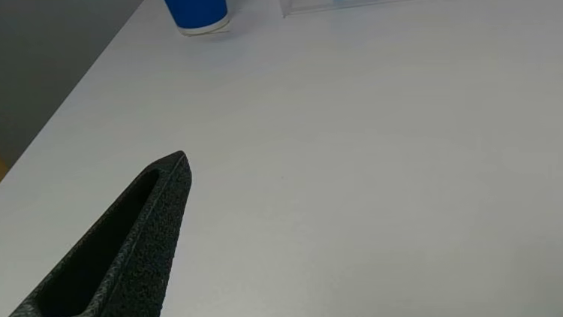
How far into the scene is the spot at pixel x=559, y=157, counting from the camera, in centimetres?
28.4 centimetres
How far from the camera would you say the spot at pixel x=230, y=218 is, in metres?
0.312 metres
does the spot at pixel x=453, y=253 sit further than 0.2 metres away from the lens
Yes
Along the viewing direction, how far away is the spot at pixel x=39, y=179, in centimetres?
39.0 centimetres
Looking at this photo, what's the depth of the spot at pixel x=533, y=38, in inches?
15.6 inches
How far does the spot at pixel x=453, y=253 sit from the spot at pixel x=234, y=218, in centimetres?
13.6 centimetres
